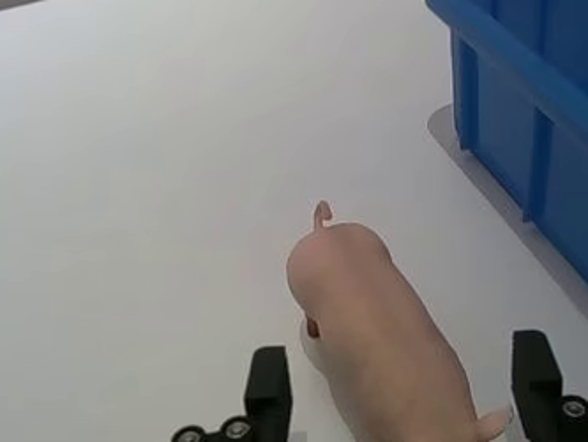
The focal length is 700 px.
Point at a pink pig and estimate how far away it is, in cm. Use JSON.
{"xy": [401, 372], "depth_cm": 16.1}
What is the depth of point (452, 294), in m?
0.231
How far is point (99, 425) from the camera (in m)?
0.198
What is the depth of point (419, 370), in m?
0.161
